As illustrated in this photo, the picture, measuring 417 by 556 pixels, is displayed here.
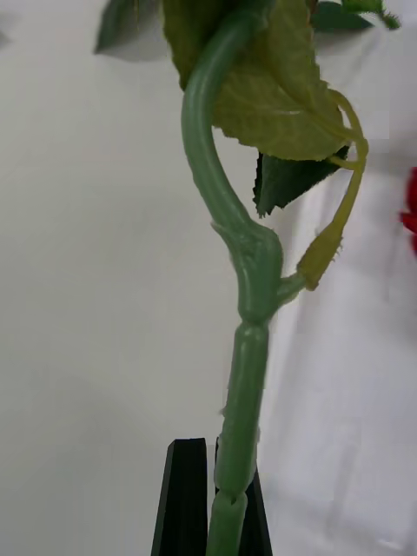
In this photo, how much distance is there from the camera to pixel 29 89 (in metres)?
0.375

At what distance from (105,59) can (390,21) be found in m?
0.262

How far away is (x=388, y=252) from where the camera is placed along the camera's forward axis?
0.247 metres

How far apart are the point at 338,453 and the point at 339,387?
1.83 inches

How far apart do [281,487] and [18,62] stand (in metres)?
0.501

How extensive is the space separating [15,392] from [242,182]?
302mm

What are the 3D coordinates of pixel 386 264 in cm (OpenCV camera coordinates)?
(13.2, -1.1, 24.6)

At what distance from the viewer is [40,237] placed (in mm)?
350

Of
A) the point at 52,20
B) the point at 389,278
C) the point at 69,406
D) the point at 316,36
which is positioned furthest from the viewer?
the point at 52,20

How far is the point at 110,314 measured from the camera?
0.317 m

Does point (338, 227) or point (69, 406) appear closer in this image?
point (338, 227)

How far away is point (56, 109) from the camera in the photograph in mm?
360

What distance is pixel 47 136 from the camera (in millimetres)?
360

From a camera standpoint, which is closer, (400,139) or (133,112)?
(400,139)

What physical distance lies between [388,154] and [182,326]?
0.695ft

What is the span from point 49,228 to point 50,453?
0.220m

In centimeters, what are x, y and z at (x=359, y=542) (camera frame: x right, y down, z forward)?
(10.7, 18.2, 23.3)

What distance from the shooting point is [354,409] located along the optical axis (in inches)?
9.54

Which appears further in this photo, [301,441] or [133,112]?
[133,112]

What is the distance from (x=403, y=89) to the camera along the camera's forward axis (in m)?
0.260

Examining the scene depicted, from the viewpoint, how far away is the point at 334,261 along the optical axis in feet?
0.843

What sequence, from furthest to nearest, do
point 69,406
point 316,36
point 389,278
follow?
1. point 69,406
2. point 316,36
3. point 389,278

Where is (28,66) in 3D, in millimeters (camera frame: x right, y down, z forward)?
(-197, -239, 378)
